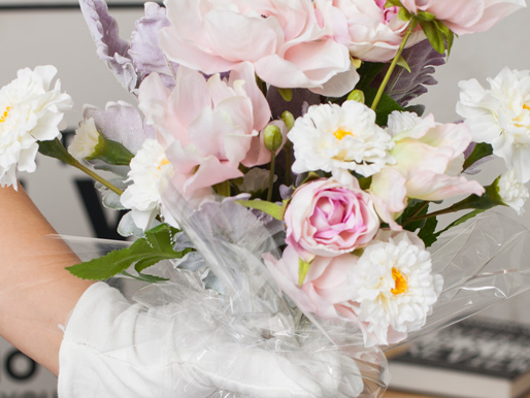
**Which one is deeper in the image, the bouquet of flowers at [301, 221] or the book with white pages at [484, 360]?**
The book with white pages.

